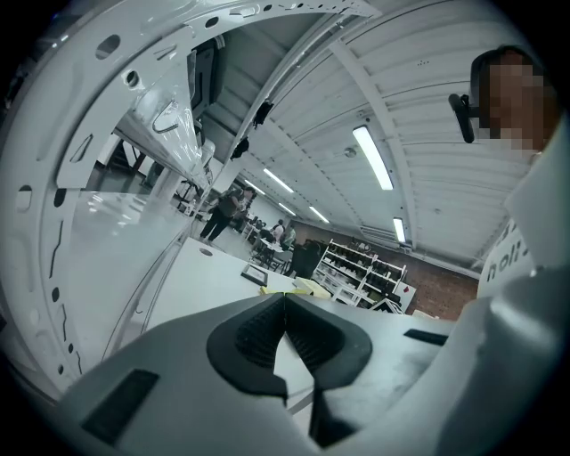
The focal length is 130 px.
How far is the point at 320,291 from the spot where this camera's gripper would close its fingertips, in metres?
0.70

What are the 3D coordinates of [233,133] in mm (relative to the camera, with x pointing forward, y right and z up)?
(804, -346, 670)

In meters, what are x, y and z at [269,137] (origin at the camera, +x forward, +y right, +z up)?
(2.770, -0.312, 2.099)

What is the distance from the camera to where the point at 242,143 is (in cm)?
141.0

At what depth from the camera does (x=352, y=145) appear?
6.325 ft

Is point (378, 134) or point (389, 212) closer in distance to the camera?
point (378, 134)

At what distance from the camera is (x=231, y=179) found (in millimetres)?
4451

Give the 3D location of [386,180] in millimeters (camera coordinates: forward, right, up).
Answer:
(1713, 1592, 734)

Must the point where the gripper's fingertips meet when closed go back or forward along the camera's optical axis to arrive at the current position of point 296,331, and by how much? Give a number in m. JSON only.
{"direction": "back", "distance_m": 0.022}

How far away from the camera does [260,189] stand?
4612 mm

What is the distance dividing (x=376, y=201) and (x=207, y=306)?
367.5 cm

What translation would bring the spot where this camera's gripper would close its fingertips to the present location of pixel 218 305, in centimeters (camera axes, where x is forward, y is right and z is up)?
(15.5, -15.4, -12.3)

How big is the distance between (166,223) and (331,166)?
119.83 inches

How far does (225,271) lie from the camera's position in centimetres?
45.1

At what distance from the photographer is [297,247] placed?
6.270 feet

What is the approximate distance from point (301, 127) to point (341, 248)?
154.03 inches

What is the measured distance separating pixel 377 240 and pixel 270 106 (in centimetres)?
479.7

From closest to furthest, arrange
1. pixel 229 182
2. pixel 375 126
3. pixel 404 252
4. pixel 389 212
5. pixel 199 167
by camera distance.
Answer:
pixel 199 167
pixel 375 126
pixel 389 212
pixel 404 252
pixel 229 182

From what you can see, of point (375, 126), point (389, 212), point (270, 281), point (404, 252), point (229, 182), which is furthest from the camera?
point (229, 182)

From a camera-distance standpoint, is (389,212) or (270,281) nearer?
(270,281)

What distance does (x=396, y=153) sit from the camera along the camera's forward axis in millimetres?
1377

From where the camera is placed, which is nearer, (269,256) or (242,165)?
(269,256)

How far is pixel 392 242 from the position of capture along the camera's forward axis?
3562mm

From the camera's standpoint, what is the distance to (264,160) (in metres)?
4.01

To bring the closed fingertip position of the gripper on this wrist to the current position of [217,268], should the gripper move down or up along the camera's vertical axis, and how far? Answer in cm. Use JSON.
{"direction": "down", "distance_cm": 9.0}

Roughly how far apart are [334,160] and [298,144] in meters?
0.84

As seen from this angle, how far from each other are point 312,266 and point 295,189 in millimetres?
3173
